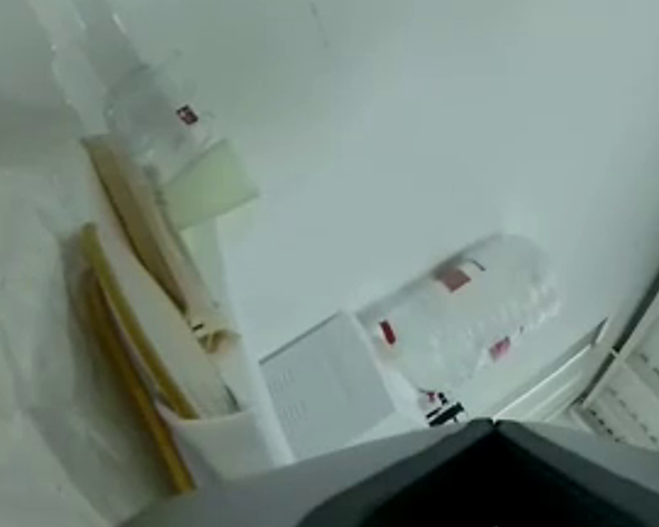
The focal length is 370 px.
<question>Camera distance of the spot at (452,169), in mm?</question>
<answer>Somewhere near 689 millimeters.</answer>
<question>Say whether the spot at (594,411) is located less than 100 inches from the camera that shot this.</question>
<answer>no</answer>
